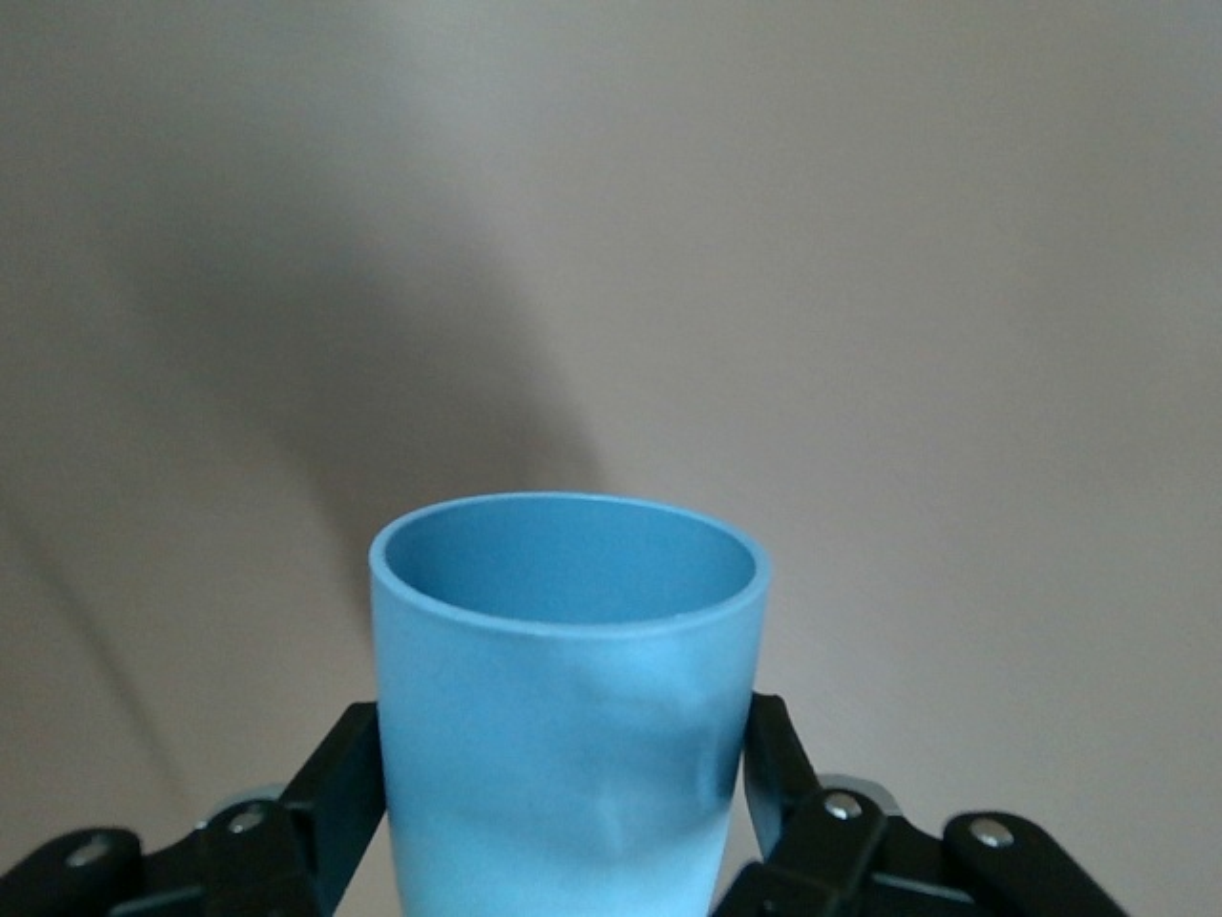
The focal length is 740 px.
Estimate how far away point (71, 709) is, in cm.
24.7
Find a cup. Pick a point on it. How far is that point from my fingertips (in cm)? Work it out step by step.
Where the fingertips would meet: pixel (567, 730), depth ≈ 16.4 cm
Cup: pixel (566, 639), depth ≈ 11.5 cm
Ahead = object depth − fingertip depth = 11.5 − 16.4 = -4.9 cm
Right of the fingertips ≈ 0.3 cm
Down from the fingertips ≈ -3.2 cm
Total distance = √(ahead² + right² + down²) = √((-4.9)² + 0.3² + (-3.2)²) = 5.9 cm
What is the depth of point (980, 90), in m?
0.27
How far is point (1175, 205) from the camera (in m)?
0.28
